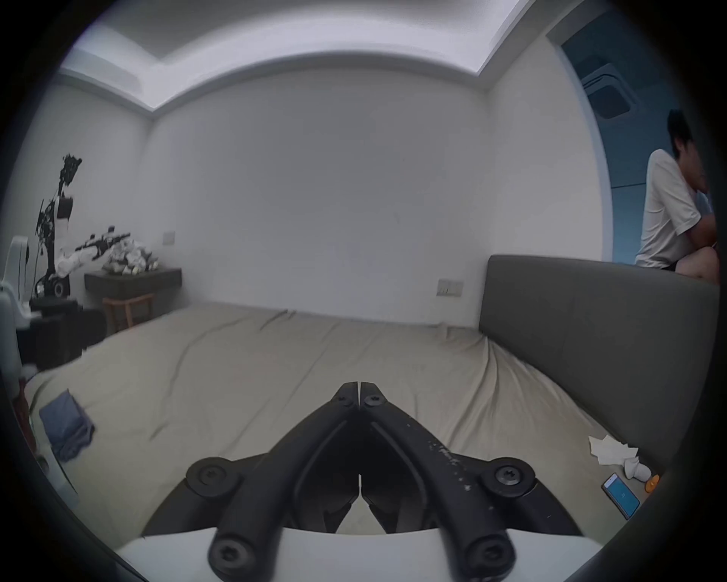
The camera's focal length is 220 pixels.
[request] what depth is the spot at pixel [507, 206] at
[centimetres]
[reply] About 107.4 centimetres
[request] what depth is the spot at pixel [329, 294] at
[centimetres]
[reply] About 131.6 centimetres
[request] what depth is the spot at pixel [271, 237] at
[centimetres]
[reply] About 125.4 centimetres
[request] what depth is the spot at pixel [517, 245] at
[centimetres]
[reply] About 100.2 centimetres
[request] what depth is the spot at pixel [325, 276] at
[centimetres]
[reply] About 129.7 centimetres
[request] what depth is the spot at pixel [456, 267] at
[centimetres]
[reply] About 127.9 centimetres
